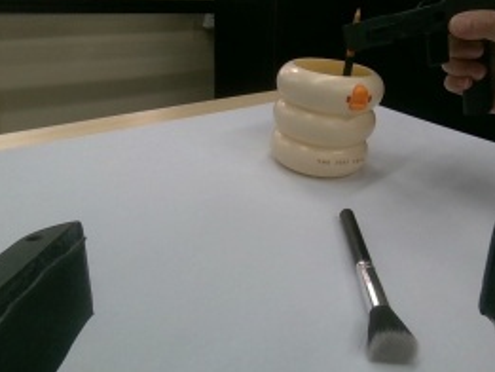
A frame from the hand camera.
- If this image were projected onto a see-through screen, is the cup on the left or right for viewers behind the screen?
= left
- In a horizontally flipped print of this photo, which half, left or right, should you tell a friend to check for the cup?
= left
